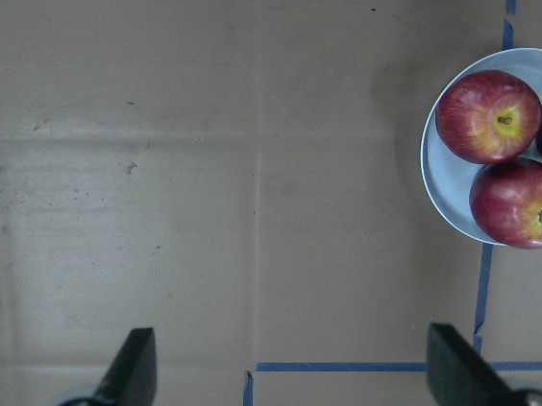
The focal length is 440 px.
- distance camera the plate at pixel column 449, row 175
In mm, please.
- 420mm
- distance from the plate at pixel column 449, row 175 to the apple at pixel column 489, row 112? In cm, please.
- 8.5cm
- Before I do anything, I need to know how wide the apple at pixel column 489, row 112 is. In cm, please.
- 7.9cm
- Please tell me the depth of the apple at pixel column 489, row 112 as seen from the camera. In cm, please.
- 35.1cm
